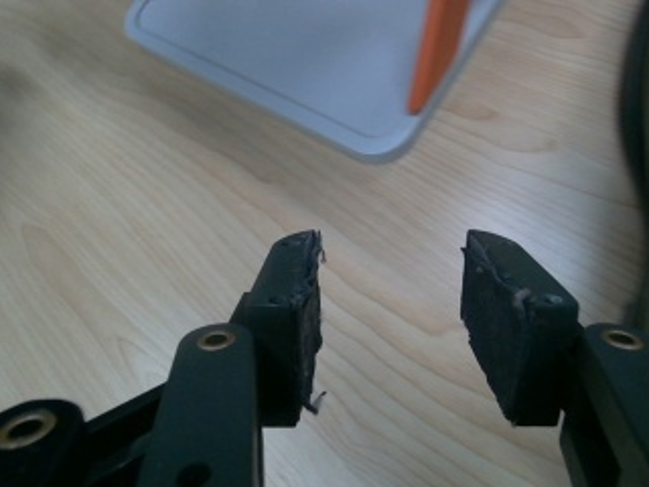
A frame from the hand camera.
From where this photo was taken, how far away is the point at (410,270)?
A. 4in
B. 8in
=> B. 8in
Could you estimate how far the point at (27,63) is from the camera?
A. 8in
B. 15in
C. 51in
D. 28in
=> B. 15in
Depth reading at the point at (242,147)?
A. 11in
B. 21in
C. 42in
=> A. 11in
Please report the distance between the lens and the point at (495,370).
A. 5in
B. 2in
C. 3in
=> C. 3in
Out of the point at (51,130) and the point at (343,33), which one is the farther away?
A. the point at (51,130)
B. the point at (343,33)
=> A. the point at (51,130)
